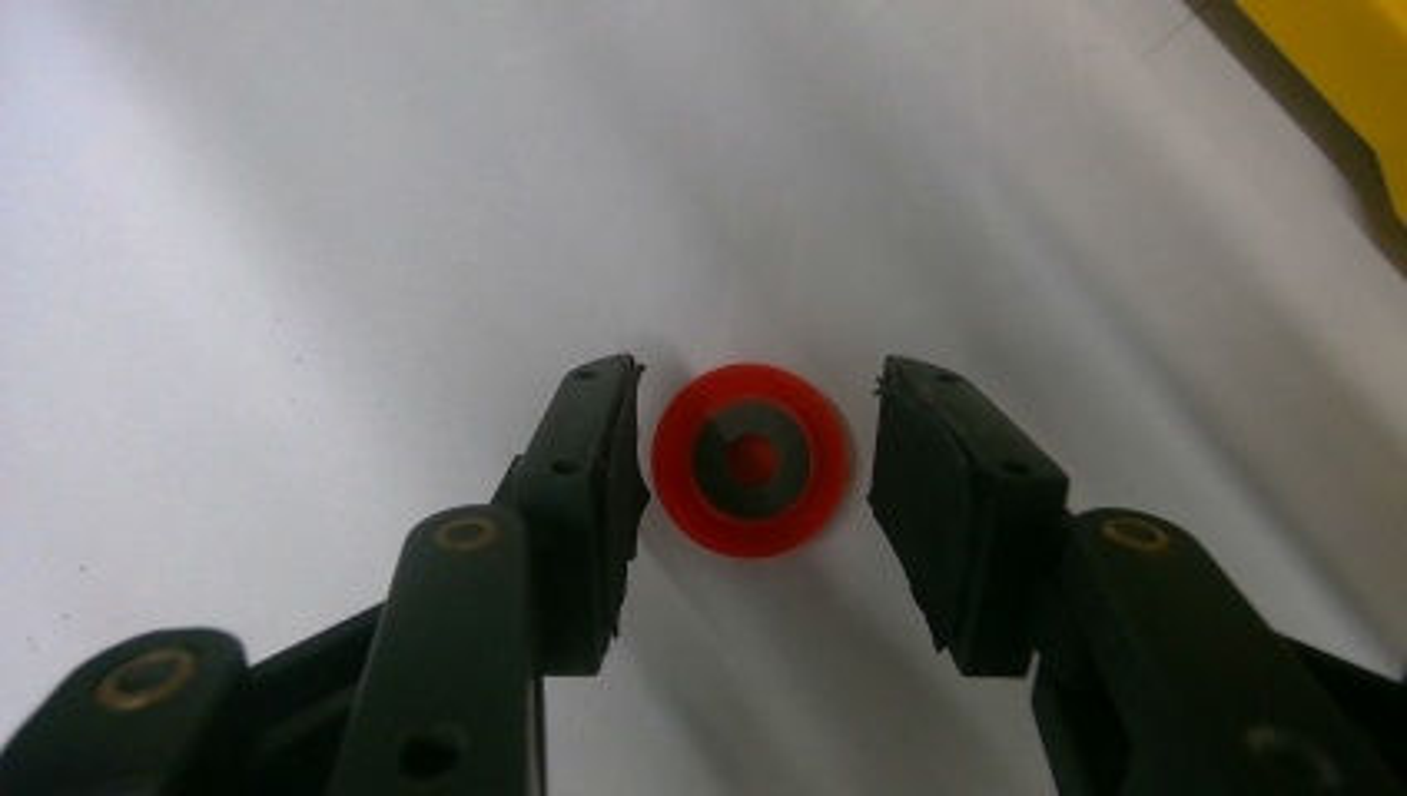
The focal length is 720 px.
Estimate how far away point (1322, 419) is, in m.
0.118
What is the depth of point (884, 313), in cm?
12.0
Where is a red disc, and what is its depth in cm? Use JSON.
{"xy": [741, 389], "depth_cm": 11.1}
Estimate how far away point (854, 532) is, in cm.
11.6
